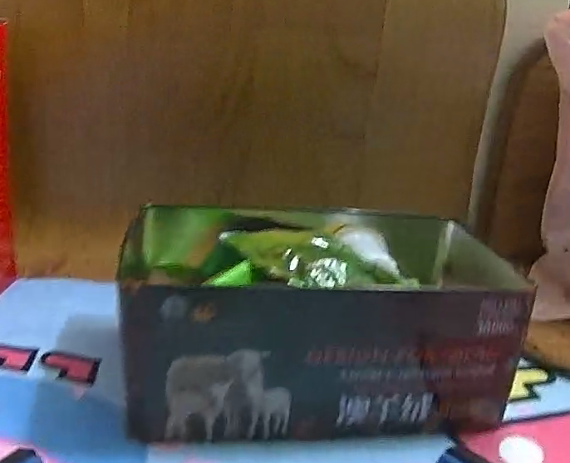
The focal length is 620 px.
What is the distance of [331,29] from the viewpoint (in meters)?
0.419

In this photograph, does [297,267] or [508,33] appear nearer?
[297,267]

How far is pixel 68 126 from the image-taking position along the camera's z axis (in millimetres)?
436

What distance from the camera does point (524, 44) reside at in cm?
44.7

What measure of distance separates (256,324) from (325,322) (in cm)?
3.1

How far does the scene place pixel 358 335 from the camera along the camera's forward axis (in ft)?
0.907

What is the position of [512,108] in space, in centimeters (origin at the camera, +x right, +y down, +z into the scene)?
(17.9, -10.0, 46.2)

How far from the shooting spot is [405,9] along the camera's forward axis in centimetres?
41.3

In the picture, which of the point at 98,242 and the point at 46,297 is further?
the point at 98,242

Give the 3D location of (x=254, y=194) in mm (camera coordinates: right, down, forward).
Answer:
(-23, -28, 471)

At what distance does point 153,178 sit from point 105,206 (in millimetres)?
44

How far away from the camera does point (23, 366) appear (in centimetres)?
32.7

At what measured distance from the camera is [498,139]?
47.3cm

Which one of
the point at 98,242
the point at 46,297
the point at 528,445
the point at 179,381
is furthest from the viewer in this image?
the point at 98,242

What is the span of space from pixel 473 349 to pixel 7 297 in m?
0.310

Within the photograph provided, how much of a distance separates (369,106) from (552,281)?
0.190 meters

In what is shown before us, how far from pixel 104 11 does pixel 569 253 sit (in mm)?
378

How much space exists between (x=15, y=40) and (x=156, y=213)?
18.4cm

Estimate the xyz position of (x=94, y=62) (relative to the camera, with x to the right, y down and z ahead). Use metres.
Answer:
(-0.134, -0.124, 0.421)

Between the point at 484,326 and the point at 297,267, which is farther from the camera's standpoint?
the point at 297,267

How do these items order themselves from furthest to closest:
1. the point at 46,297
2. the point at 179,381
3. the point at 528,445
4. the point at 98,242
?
the point at 98,242 > the point at 46,297 > the point at 528,445 > the point at 179,381

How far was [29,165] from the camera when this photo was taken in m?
0.444

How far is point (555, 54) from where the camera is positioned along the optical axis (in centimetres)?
41.4
